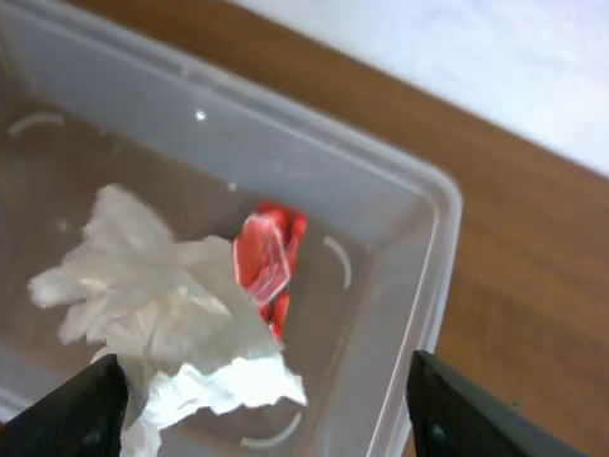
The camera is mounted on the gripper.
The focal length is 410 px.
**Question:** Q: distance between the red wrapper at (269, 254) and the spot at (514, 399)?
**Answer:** About 199mm.

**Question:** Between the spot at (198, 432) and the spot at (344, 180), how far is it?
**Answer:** About 180mm.

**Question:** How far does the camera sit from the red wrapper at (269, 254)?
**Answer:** About 271mm.

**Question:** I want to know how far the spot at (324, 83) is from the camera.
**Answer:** About 367mm.

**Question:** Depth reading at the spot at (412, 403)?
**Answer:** About 96mm.

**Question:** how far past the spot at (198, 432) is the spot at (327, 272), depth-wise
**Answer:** About 55mm.

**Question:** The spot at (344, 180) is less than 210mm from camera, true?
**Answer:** No.

